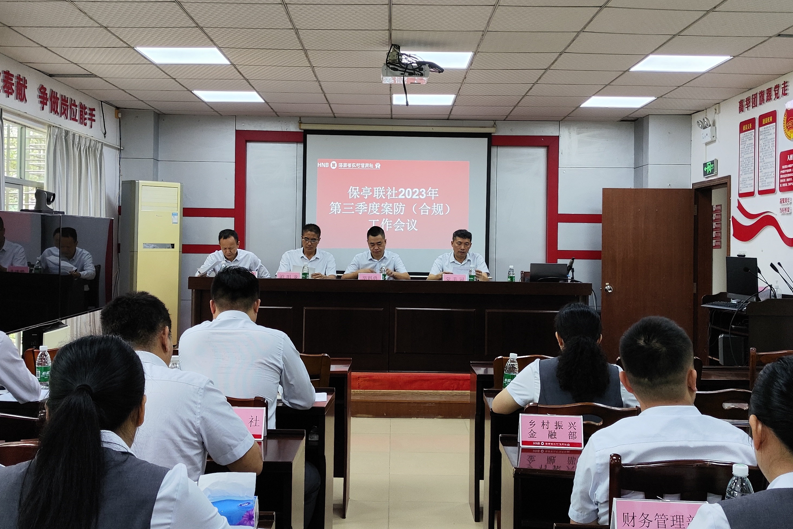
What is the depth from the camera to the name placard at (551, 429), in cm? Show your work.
Opposite edges: (519, 430), (583, 433)
Real size across the view ≈ 21.3 cm
Size in the image = √((583 - 519)² + (433 - 430)²) = 64 px
Focal length ≈ 860 px
Distance = focal length · real size / size in the image = 860 · 21.3 / 64 = 286.2 cm
